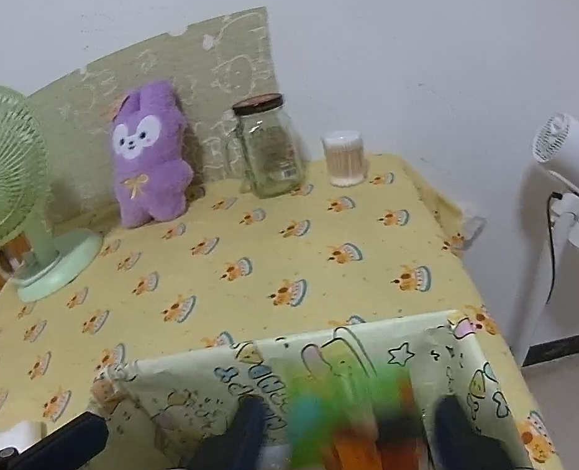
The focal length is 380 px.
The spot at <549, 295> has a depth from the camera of 23.7in.
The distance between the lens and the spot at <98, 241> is 22.6in.
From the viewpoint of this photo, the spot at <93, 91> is 22.7in away.
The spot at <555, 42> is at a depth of 19.8in.
